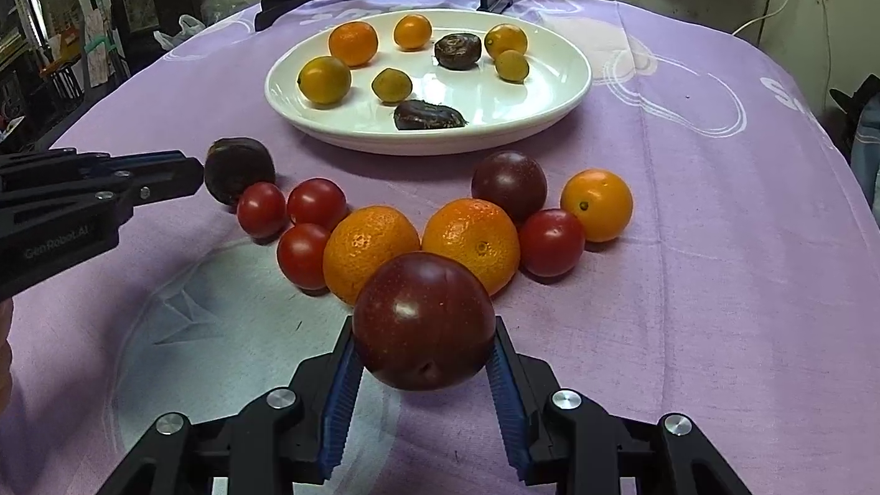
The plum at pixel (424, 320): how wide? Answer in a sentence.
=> The width of the plum at pixel (424, 320) is 39 mm.
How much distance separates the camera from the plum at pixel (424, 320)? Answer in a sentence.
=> The z-distance from the camera to the plum at pixel (424, 320) is 96 mm.
